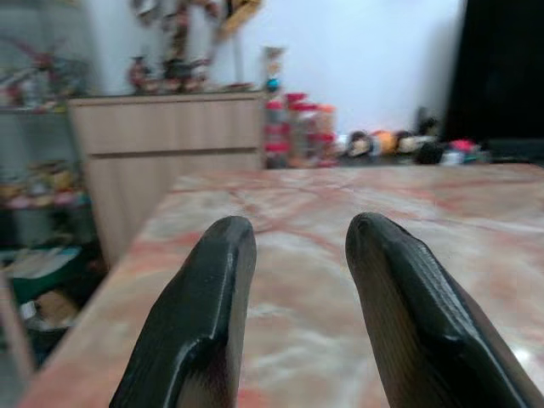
Depth to the point at (275, 220), please. In centimetres, please. Leave out the unit. -> 54.2
Is the point at (118, 342) further back in the scene than the point at (487, 286)? Reply YES or NO. -> NO
Please report the distance between the lens and the point at (433, 235). In centimetres, please. Leave out the unit. -> 48.3
Depth of the point at (464, 167) minus depth of the point at (452, 303) (centimetres)? Leave out the unit. -> 82.9
How far does the camera sit from the point at (115, 300) (centimetres)? Leave out the unit. -> 35.9
Find the real distance, not the image one, between the point at (115, 300) and the point at (464, 167). In centimetres, please. Leave out the unit. -> 87.7
Please compute the straight-line distance between the point at (487, 286) and the point at (275, 220). In centimetres, please. Leave out the unit. -> 29.5
